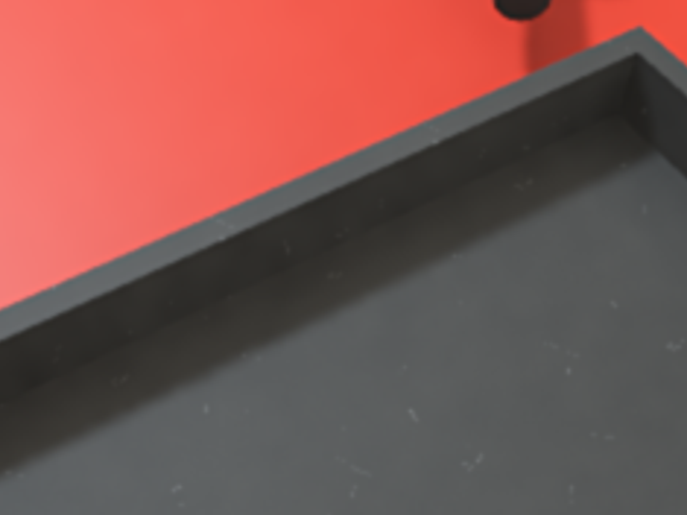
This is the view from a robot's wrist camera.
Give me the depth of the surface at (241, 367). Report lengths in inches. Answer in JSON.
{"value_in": 8.7}

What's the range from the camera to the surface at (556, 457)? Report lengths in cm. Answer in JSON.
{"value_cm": 20.9}

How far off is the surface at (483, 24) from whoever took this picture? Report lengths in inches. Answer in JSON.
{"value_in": 11.5}

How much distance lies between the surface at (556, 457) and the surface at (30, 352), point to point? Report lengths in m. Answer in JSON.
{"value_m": 0.110}

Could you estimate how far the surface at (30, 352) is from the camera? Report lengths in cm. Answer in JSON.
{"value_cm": 20.6}

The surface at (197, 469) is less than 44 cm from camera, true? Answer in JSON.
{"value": true}

